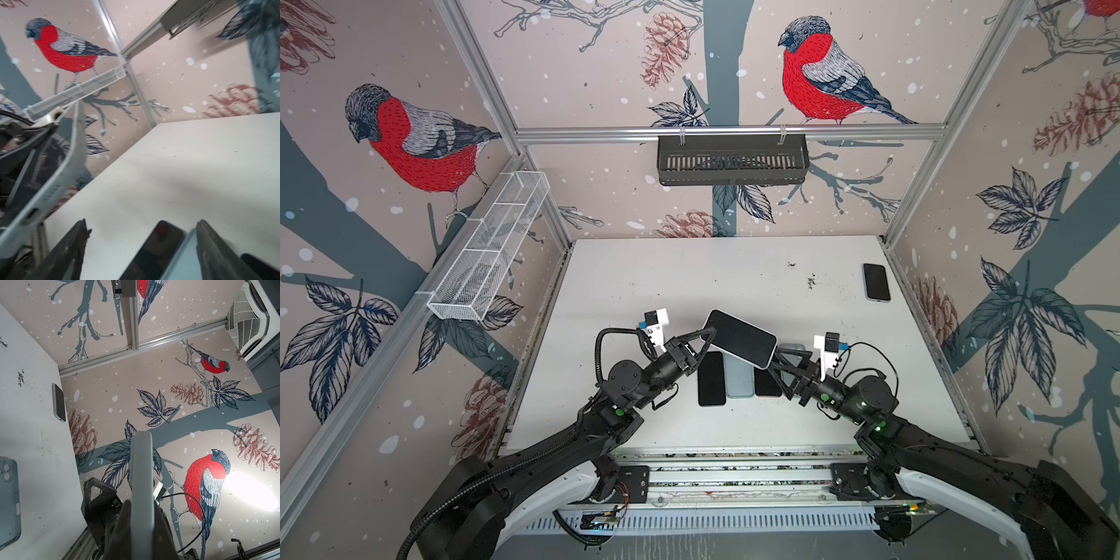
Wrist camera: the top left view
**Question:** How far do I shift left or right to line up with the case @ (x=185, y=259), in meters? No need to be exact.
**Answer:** 0.08 m to the right

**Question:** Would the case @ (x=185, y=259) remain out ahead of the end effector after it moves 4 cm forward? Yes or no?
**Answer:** Yes

